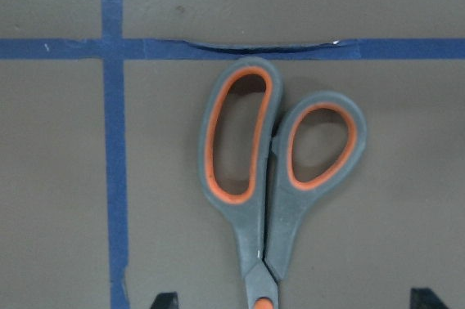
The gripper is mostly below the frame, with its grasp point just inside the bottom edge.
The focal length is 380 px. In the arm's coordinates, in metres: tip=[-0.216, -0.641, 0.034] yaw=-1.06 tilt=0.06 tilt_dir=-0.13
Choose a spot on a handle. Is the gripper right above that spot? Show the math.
Handle: pixel (242, 208)
Spot straight below the gripper: (286, 275)
Error right in the picture ≈ -0.021 m
Error up in the picture ≈ 0.035 m
Picture right, in the arm's axes = (cos(yaw), sin(yaw)) = (cos(-1.06), sin(-1.06)) = (0.489, -0.872)
Picture up, in the arm's axes = (-sin(yaw), cos(yaw)) = (0.872, 0.489)
Move = error right × picture right + error up × picture up = -0.021 × (0.489, -0.872) + 0.035 × (0.872, 0.489) = (0.020, 0.035) m
Goal = tip + move = (-0.216, -0.641) + (0.020, 0.035) = (-0.196, -0.606) m
Length of the move = √(0.020² + 0.035²) = 0.040 m
Lined up (within 0.02 m)? 0.040 ≥ 0.02, so no
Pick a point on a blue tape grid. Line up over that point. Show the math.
Blue tape grid: pixel (115, 49)
Spot straight below the gripper: (286, 275)
Error right in the picture ≈ -0.079 m
Error up in the picture ≈ 0.112 m
Picture right, in the arm's axes = (cos(yaw), sin(yaw)) = (cos(-1.06), sin(-1.06)) = (0.489, -0.872)
Picture up, in the arm's axes = (-sin(yaw), cos(yaw)) = (0.872, 0.489)
Move = error right × picture right + error up × picture up = -0.079 × (0.489, -0.872) + 0.112 × (0.872, 0.489) = (0.059, 0.124) m
Goal = tip + move = (-0.216, -0.641) + (0.059, 0.124) = (-0.157, -0.517) m
Length of the move = √(0.059² + 0.124²) = 0.137 m
Lined up already (within 0.02 m)? 0.137 ≥ 0.02, so no
